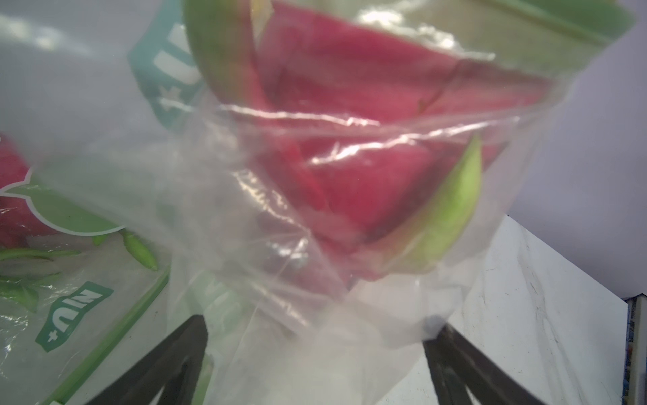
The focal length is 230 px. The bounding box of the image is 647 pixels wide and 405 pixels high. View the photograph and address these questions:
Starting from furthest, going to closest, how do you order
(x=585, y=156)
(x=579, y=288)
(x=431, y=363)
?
(x=585, y=156)
(x=579, y=288)
(x=431, y=363)

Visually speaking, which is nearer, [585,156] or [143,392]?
[143,392]

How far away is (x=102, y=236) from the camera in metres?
0.250

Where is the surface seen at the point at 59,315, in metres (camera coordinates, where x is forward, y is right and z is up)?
(0.191, -0.218, -0.091)

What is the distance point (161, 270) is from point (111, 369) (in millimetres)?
92

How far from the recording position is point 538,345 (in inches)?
13.32

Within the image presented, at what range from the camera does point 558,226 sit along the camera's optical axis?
21.32 inches

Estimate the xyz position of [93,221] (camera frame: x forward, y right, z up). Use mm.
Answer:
(243, -241, -21)

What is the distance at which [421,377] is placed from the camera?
27.1 cm

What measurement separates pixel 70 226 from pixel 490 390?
13.60 inches

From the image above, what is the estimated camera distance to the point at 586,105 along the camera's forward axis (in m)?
0.463

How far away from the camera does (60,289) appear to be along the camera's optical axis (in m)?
0.232

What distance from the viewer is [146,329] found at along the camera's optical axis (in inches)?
9.49

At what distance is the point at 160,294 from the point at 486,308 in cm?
46.4

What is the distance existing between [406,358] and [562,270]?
443mm

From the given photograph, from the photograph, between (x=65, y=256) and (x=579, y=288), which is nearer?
(x=65, y=256)

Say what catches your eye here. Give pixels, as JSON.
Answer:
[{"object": "fruit", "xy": [350, 105]}]

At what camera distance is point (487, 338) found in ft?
1.072
